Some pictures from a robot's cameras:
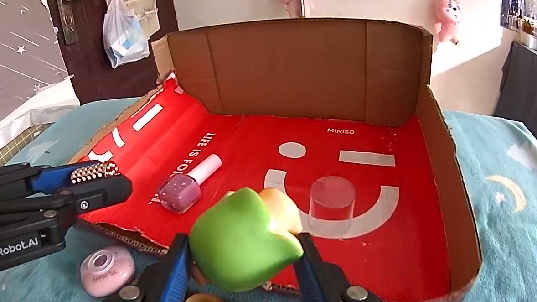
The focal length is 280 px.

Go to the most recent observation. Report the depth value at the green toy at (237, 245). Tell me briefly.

I'd say 3.9 inches.

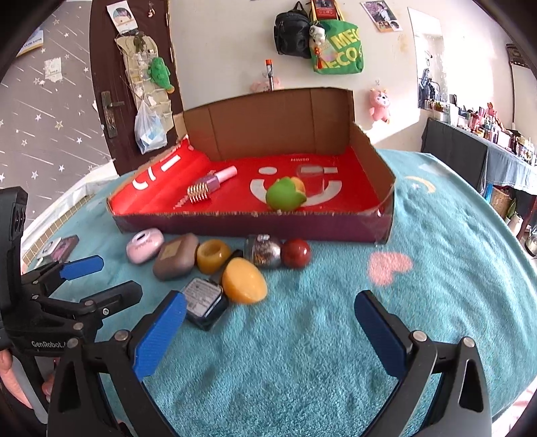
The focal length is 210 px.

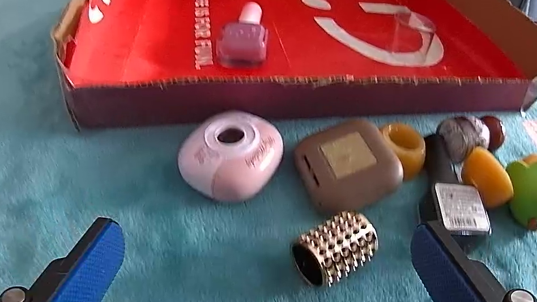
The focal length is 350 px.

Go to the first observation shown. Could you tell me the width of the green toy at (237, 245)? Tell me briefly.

Best guess: 1.8 inches.

